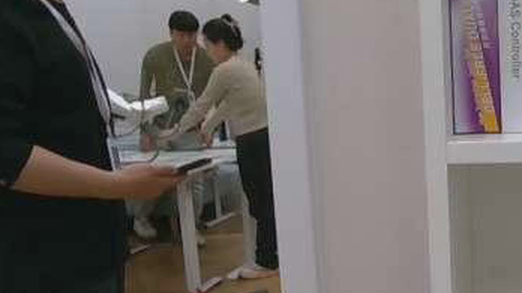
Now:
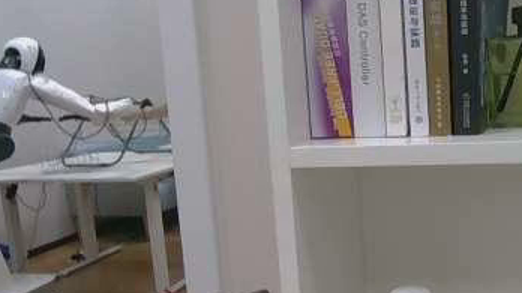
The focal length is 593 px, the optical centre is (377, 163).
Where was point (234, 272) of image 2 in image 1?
[331, 272]
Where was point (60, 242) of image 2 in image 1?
hidden
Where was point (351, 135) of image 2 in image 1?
[498, 131]
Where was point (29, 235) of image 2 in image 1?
hidden
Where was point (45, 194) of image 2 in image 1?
hidden
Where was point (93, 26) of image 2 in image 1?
[119, 25]
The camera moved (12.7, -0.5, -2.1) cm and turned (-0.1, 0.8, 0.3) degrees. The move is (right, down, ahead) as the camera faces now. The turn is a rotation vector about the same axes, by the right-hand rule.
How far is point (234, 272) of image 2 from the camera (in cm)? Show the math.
Same point in image 1: (331, 272)
Lens distortion: small
Corrected for the turn = (331, 272) rotated by (0.1, -0.8, -0.3) degrees = (323, 271)
Disparity in x = 323 - 234 = 89 px
Pixels from centre = 323 - 377 = -54 px
Depth = (focal length · move right - pixels from centre · move ahead) / disparity = (593 · 12.7 - (-54) · (-2.1)) / 89 = (7531.1 - 113.4) / 89 = 7417.7 / 89 = 83.3 cm
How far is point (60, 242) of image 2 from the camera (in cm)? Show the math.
Same point in image 1: hidden, so can't triangulate
Depth ≈ 421.4 cm
